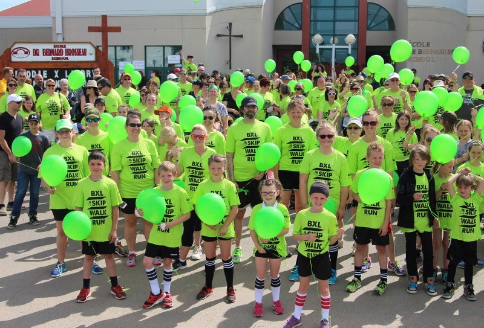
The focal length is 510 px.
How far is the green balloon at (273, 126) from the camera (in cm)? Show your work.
Edge pixels: (269, 116), (277, 129)
Real span ≈ 22.6 cm
Span in the image = √((277 - 269)² + (129 - 116)²) = 15 px
Depth = focal length × real span / span in the image = 510 × 22.6 / 15 = 768.4 cm
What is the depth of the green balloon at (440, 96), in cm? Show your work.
Edge pixels: (440, 87), (440, 106)
Real span ≈ 30.2 cm
Span in the image = 106 - 87 = 19 px
Depth = focal length × real span / span in the image = 510 × 30.2 / 19 = 810.6 cm
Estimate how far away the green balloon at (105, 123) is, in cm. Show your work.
Edge pixels: (105, 112), (105, 131)
Real span ≈ 28.7 cm
Span in the image = 131 - 112 = 19 px
Depth = focal length × real span / span in the image = 510 × 28.7 / 19 = 770.4 cm
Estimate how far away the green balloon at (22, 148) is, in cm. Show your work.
Edge pixels: (20, 135), (20, 157)
Real span ≈ 31.4 cm
Span in the image = 157 - 135 = 22 px
Depth = focal length × real span / span in the image = 510 × 31.4 / 22 = 727.9 cm
